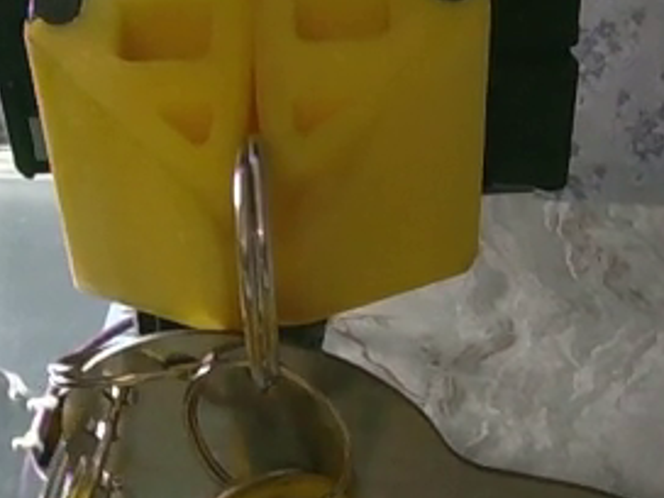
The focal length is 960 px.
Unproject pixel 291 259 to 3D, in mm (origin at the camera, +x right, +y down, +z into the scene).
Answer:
(-4, 1, 90)

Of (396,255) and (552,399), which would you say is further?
(552,399)

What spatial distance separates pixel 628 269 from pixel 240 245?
0.611 meters

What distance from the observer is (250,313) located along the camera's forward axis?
0.088 meters

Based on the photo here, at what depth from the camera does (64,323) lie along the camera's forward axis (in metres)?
0.589

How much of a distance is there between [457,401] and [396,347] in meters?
0.054

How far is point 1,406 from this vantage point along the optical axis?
52.8 centimetres

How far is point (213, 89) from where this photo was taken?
95 millimetres

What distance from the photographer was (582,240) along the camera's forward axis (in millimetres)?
689

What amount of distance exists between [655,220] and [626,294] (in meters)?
0.096

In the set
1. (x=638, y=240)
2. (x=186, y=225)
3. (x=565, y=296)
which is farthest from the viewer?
(x=638, y=240)

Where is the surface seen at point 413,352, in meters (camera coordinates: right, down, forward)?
(0.048, 0.063, 0.584)

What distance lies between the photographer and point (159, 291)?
0.328 ft

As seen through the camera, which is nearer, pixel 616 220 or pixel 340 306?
pixel 340 306

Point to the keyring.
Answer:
[250,252]

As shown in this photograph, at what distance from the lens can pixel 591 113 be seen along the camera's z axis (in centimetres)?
75.0

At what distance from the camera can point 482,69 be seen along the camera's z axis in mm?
102
